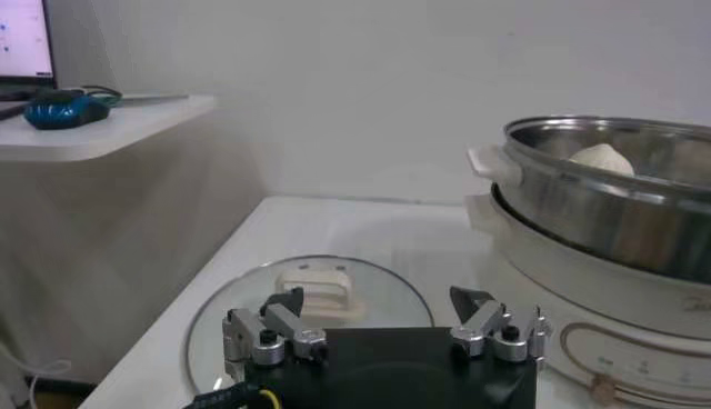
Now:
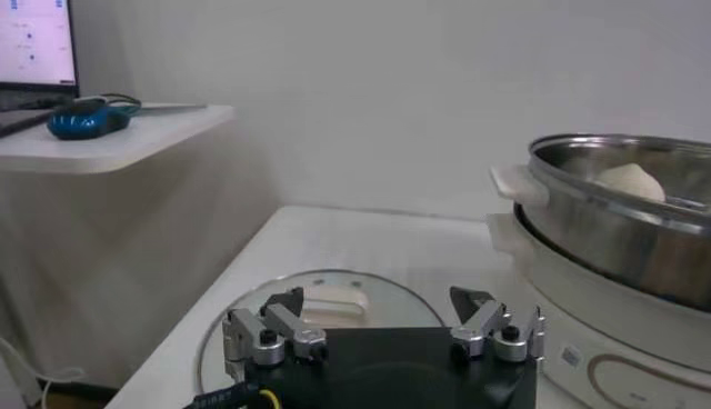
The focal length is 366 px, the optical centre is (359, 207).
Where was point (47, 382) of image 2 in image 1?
[33, 378]
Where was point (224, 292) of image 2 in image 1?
[210, 280]
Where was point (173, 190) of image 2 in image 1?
[157, 183]
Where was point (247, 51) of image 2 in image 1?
[227, 40]
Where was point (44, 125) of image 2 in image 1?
[21, 115]
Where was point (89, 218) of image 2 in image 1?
[71, 213]
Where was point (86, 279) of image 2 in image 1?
[70, 275]
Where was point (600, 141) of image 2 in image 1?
[572, 123]
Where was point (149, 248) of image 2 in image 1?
[134, 242]
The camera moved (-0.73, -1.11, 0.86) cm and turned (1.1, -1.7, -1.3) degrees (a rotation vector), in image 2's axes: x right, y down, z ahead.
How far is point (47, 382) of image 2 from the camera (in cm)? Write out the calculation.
Same point in image 1: (33, 378)
Lens distortion: small
Without the rotation = (33, 378) rotated by (-1.1, 1.7, 1.3) degrees = (45, 375)
Shift in y = 375 - 382 = -7 px, too small to triangulate
Depth ≈ 113.3 cm
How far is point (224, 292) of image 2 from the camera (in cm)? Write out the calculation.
Same point in image 1: (210, 280)
Lens distortion: small
Without the rotation = (210, 280) rotated by (-1.1, 1.7, 1.3) degrees = (220, 283)
Shift in y = 283 - 292 = -9 px, too small to triangulate
Depth ≈ 50.5 cm
